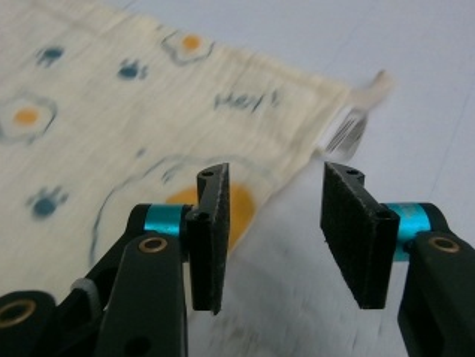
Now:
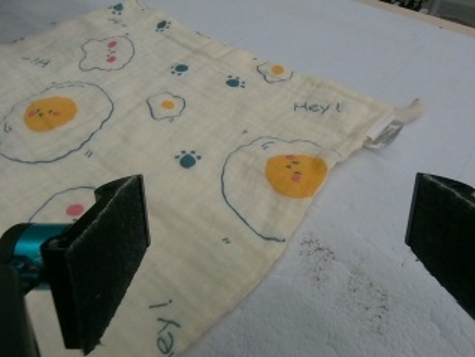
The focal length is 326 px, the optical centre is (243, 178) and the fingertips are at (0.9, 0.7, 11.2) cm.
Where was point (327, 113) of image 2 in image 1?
[261, 109]
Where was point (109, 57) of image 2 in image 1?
out of view
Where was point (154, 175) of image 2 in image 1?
out of view
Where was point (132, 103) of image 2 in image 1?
out of view
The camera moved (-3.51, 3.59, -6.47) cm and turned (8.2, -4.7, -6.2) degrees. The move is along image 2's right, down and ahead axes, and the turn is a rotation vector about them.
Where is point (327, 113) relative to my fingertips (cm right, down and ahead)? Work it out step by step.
Same point in image 1: (261, 109)
Lens distortion: small
Corrected for the turn = (261, 109) rotated by (-8.2, 4.7, 6.2) degrees = (292, 160)
Parallax in y = 160 - 113 = 47 px
Pixels from centre = 160 - 178 = -18 px
Depth = (focal length * move down - pixels from centre * move ahead) / parallax = (326 * 3.59 - (-18) * (-6.47)) / 47 = (1170.34 - 116.46) / 47 = 1053.88 / 47 = 22.4 cm
Right of the camera = (x - centre x) * depth / focal length = (327 - 243) * 22.4 / 326 = 5.8 cm
Down from the camera = (y - centre y) * depth / focal length = (113 - 178) * 22.4 / 326 = -4.5 cm
Offset = (right, down, depth) - fingertips = (5.8, -4.5, 22.4) - (0.9, 0.7, 11.2) = (4.9, -5.2, 11.2) cm
Between the fingers? no
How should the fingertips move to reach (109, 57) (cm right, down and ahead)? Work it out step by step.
Same point in image 1: out of view, so can't triangulate
Estimated depth ≈ 27.7 cm
Right of the camera = (x - centre x) * depth / focal length = (109 - 243) * 27.7 / 326 = -11.4 cm
Down from the camera = (y - centre y) * depth / focal length = (57 - 178) * 27.7 / 326 = -10.3 cm
Offset = (right, down, depth) - fingertips = (-11.4, -10.3, 27.7) - (0.9, 0.7, 11.2) = (-12.3, -11.0, 16.5) cm
Between the fingers? no
